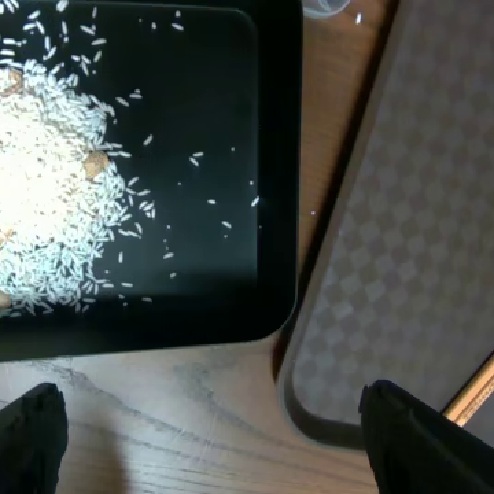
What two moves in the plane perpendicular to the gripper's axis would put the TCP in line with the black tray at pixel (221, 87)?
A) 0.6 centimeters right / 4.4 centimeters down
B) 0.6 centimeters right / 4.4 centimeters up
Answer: B
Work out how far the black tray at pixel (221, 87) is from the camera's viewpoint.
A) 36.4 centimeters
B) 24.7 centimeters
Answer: B
